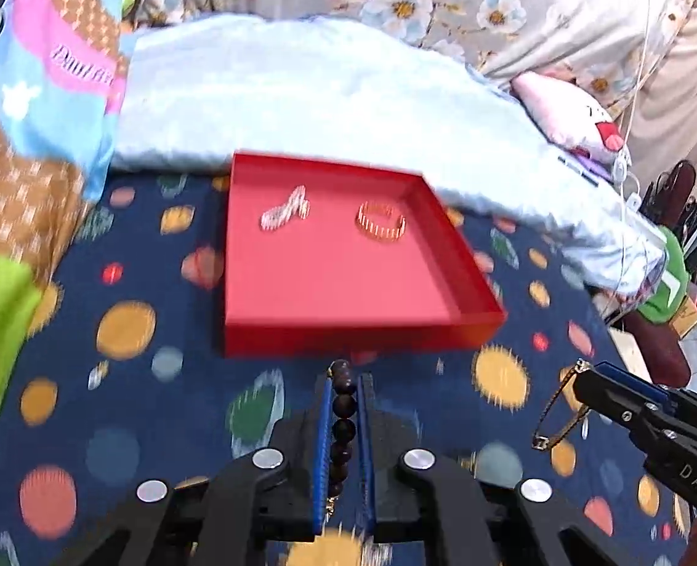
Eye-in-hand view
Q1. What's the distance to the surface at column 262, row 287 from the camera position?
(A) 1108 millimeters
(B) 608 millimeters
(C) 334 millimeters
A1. C

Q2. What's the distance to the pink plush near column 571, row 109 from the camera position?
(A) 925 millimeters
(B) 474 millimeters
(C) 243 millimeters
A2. A

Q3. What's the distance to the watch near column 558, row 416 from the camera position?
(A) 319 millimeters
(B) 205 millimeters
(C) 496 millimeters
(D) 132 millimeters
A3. A

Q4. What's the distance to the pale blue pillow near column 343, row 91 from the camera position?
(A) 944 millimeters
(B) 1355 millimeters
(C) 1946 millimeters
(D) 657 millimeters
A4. D

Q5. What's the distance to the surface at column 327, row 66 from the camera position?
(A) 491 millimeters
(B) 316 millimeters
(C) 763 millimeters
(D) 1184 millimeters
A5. C

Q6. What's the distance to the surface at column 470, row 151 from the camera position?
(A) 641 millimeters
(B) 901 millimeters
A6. A

